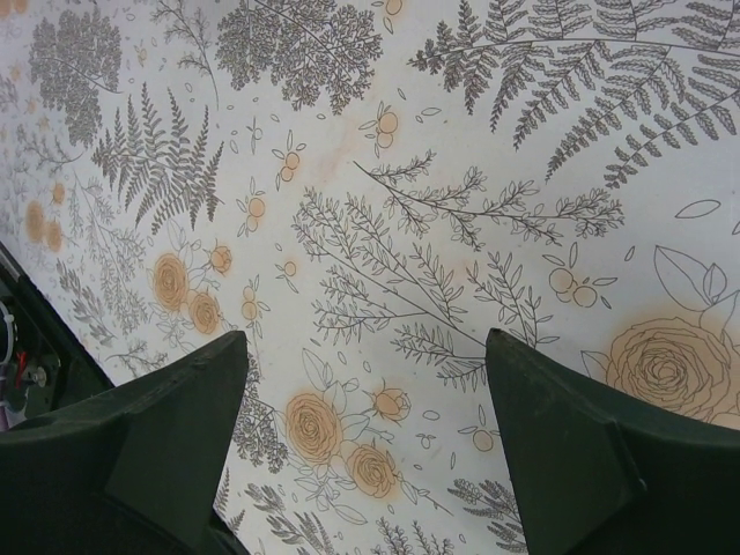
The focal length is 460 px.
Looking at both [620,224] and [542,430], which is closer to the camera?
[542,430]

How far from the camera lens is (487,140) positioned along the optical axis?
0.616 ft

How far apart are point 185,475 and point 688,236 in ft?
0.552

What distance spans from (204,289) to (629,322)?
9.45 inches

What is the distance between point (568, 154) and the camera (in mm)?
171

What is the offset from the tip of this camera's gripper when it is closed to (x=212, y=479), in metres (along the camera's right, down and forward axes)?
(-0.039, 0.031, -0.034)

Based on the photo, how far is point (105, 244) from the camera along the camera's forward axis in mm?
356

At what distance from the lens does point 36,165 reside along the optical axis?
41.4 centimetres

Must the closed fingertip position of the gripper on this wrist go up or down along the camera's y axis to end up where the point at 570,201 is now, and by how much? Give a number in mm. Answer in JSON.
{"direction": "up", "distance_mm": 50}

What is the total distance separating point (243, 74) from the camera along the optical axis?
0.859 feet

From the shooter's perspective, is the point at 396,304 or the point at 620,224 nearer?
the point at 620,224

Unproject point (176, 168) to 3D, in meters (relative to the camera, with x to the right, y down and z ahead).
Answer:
(-0.130, -0.076, 0.302)

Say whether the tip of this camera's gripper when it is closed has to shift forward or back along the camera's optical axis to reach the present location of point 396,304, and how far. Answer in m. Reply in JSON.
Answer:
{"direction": "forward", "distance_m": 0.067}

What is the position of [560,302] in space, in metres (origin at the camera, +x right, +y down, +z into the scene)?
(0.074, 0.008, 0.176)

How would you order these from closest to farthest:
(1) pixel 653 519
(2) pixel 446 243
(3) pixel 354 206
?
(1) pixel 653 519, (2) pixel 446 243, (3) pixel 354 206

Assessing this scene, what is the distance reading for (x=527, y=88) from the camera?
178mm

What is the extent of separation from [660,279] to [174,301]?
0.283 m

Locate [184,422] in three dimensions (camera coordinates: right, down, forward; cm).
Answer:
(-4.1, 3.1, 9.9)

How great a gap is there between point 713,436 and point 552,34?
16.0 cm

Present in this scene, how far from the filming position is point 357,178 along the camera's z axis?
0.734ft

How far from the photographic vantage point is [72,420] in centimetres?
7.5

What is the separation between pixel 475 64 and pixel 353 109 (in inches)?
2.47

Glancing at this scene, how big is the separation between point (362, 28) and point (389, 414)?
0.188 meters

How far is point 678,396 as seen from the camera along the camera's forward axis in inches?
6.19

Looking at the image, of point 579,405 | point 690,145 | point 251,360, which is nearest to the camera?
point 579,405

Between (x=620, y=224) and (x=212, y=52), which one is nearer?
(x=620, y=224)

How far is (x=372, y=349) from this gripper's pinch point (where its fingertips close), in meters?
0.078
